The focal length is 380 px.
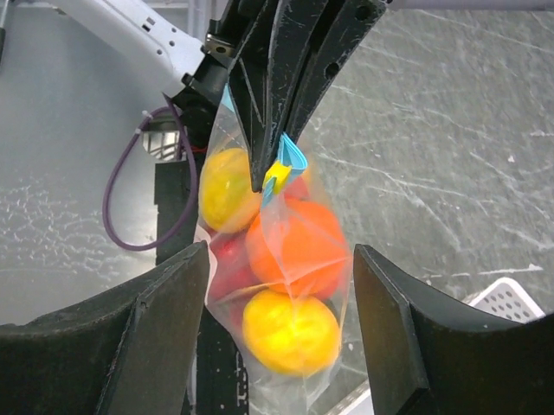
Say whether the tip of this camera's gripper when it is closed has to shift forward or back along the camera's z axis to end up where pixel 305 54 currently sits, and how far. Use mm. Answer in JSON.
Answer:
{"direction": "forward", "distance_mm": 45}

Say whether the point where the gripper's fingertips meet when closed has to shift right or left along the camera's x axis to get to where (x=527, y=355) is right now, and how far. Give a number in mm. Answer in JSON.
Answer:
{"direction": "right", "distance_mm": 27}

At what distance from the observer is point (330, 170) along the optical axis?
0.572m

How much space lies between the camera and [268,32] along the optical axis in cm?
20.5

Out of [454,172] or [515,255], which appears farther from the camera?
[454,172]

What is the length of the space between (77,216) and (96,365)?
1.735 feet

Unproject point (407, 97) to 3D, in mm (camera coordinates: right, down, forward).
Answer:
(221, -187, 623)

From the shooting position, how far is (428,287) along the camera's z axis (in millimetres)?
94

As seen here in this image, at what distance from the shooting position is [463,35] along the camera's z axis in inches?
26.58

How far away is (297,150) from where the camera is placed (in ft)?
0.692

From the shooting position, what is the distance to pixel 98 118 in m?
0.591

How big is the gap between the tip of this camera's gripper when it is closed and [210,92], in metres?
0.342

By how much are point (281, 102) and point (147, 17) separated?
29.8 centimetres

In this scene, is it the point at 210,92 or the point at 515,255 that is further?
the point at 515,255

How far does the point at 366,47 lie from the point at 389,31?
6.0 cm

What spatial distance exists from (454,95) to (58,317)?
27.00 inches

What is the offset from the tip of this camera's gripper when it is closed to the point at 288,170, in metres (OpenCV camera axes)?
(0.005, -0.039, 0.061)

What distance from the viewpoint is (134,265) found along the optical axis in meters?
0.514

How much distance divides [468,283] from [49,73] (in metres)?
0.720

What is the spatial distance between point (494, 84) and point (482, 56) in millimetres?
62

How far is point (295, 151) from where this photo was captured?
211 millimetres

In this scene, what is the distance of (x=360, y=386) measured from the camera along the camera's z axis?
0.459 meters

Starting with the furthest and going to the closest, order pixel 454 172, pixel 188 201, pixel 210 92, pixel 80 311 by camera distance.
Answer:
pixel 454 172 → pixel 188 201 → pixel 210 92 → pixel 80 311

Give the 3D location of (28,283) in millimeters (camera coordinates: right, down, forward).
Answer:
(-323, 99, 504)

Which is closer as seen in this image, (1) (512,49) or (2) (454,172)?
(2) (454,172)

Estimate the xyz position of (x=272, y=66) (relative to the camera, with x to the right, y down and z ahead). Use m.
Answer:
(-0.002, -0.073, 0.195)

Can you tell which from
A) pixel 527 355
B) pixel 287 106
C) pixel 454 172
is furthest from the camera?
pixel 454 172
